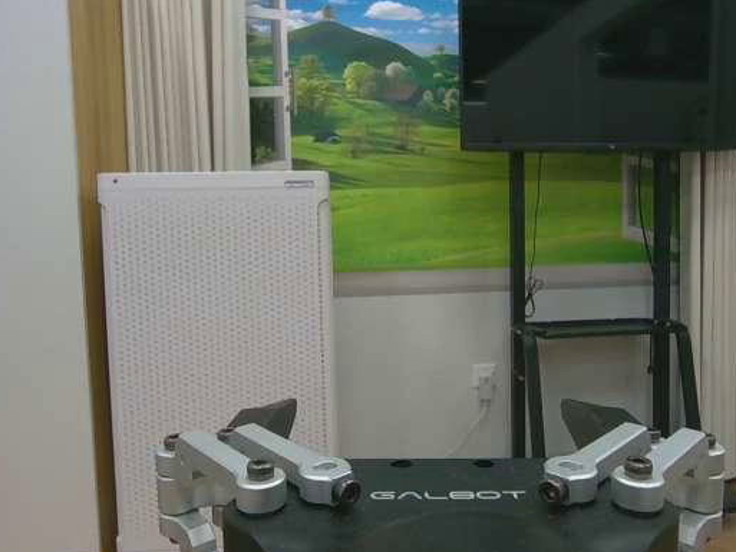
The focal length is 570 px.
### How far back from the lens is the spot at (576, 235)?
1.98 m

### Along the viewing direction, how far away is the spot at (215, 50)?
1.77 m

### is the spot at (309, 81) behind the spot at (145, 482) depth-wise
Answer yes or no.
Yes

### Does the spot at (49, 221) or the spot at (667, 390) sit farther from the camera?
The spot at (667, 390)

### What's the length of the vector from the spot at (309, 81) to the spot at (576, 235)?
1.07 m

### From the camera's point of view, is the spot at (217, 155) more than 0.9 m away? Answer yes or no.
Yes

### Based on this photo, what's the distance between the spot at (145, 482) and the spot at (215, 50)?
1.26 m

